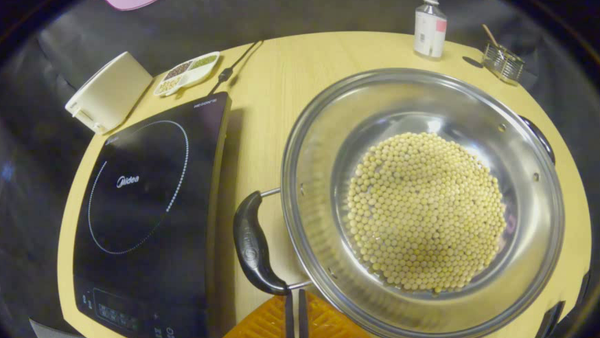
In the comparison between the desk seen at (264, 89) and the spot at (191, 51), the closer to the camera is the desk seen at (264, 89).
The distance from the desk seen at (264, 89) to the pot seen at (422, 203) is 30.8 cm.
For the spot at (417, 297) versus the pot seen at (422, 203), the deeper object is the pot seen at (422, 203).
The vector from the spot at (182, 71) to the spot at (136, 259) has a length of 49.5 cm.
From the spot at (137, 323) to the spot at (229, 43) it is 67.4 cm.
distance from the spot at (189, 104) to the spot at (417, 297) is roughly 37.2 cm
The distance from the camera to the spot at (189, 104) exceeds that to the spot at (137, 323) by 14.9 cm.
